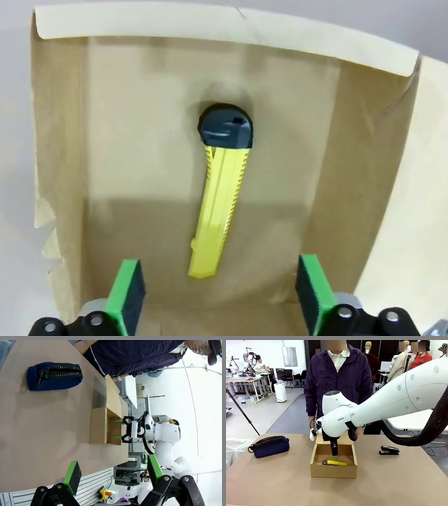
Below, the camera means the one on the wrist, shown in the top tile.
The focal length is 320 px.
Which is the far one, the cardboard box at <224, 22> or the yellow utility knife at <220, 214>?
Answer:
the yellow utility knife
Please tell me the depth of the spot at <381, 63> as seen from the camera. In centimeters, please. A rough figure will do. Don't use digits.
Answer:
thirteen centimetres
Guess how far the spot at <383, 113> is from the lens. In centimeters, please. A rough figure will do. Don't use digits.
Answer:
sixteen centimetres
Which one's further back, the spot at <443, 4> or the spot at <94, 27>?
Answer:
the spot at <443, 4>
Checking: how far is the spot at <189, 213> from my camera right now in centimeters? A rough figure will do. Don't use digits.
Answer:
twenty-four centimetres
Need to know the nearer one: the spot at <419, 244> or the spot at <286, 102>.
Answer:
the spot at <419, 244>
